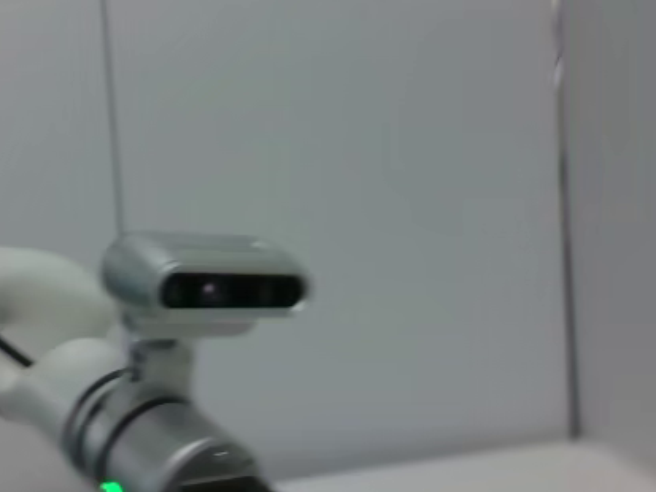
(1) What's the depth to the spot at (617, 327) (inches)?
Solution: roughly 38.5 in
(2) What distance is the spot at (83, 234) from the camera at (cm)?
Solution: roughly 87.4 cm
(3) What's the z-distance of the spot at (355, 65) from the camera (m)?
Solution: roughly 0.938 m
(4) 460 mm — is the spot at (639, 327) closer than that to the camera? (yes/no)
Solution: no
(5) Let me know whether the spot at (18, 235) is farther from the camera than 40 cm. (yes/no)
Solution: yes
